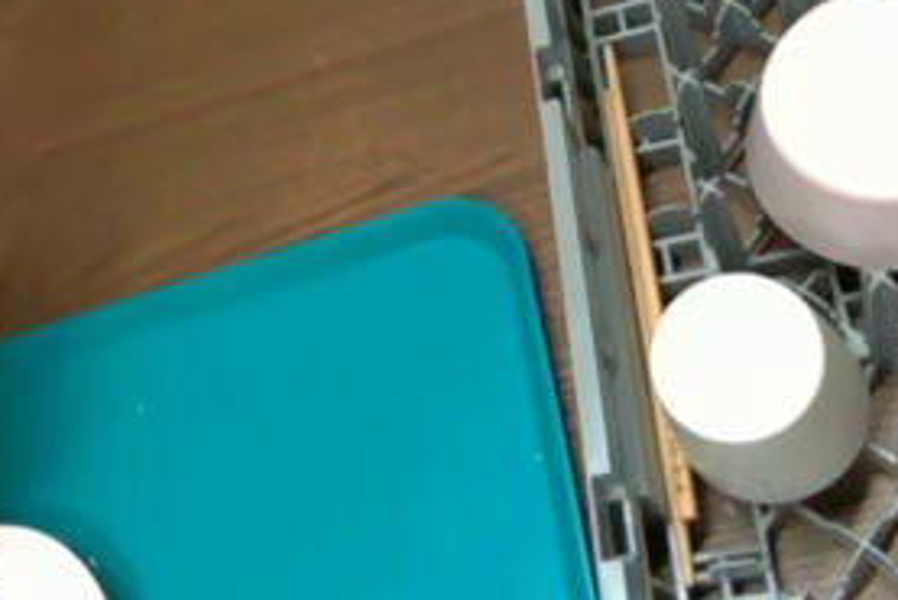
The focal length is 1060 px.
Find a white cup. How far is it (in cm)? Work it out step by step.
Location: (750, 368)
Endpoints: (675, 428), (844, 344)
Apparent size = √((844 − 675)² + (428 − 344)²) = 189 px
Physical size ≈ 6.1 cm
Depth = focal length × physical size / apparent size = 1060 × 6.1 / 189 = 34.2 cm
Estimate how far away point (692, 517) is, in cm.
42.4
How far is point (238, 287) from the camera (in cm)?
57.7
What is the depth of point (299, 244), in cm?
58.7
